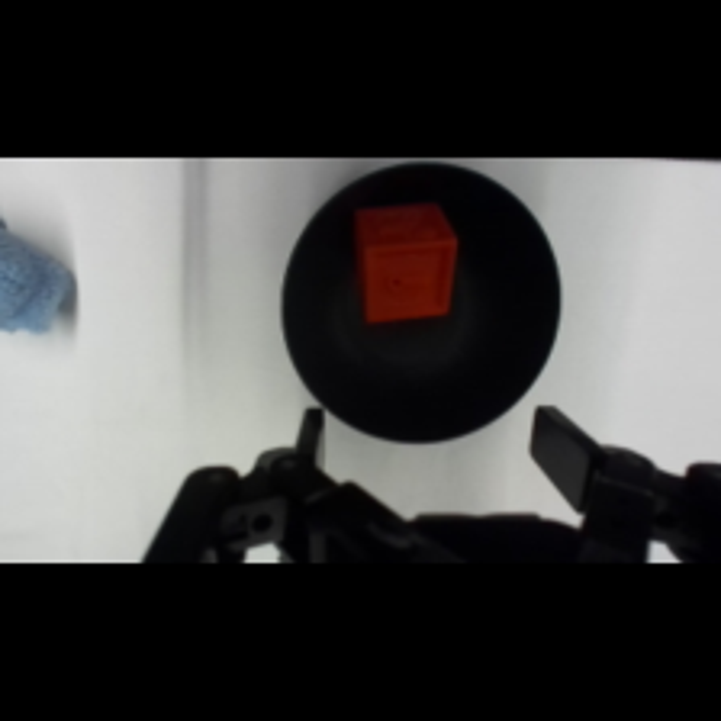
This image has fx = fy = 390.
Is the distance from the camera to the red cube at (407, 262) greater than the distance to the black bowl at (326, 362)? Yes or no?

No.

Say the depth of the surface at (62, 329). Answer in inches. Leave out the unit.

11.7

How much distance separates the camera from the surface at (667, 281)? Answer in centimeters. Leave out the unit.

30.7

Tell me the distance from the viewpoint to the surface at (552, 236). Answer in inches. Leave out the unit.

11.7

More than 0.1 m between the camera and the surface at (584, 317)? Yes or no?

Yes.

